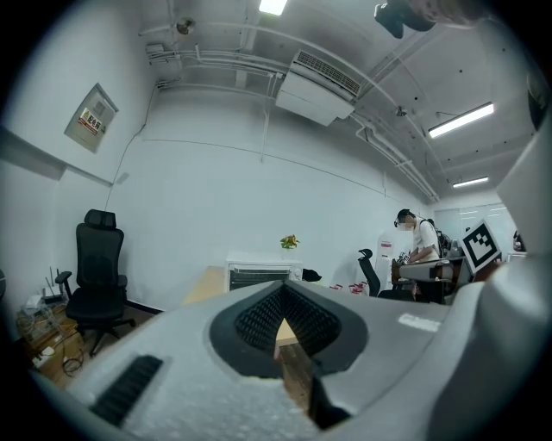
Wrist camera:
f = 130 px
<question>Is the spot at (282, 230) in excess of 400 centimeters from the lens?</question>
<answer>No.</answer>
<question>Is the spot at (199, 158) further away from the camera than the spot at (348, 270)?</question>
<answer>No.</answer>
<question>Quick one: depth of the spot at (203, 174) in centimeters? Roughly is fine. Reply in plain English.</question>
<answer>Depth: 132 centimeters.</answer>
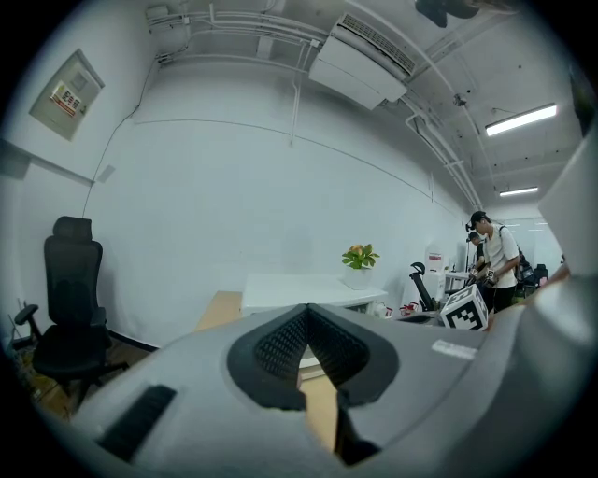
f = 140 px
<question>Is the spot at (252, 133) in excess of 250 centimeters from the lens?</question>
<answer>No.</answer>
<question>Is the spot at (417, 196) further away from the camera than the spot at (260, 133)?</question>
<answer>Yes.</answer>
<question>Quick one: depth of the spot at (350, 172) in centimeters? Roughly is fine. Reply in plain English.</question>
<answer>Depth: 135 centimeters.</answer>
